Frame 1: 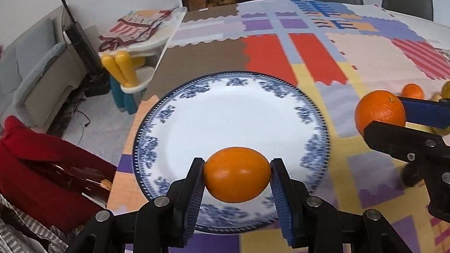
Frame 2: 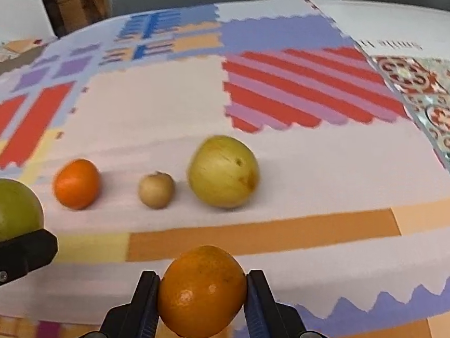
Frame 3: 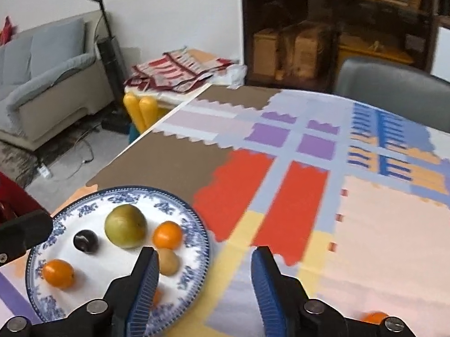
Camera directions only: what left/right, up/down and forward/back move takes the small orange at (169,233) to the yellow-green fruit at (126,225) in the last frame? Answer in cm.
4.4 centimetres left, then 0.9 centimetres up, then 0.9 centimetres back

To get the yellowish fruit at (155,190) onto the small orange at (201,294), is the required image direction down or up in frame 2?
down

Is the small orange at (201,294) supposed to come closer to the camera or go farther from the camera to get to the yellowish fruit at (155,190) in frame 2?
farther

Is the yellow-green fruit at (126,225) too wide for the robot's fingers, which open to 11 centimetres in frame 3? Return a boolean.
false

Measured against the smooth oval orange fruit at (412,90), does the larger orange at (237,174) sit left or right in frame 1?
left

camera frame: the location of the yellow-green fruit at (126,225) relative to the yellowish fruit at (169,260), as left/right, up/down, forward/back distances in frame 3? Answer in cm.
4.6 centimetres left, then 3.2 centimetres up, then 1.2 centimetres forward

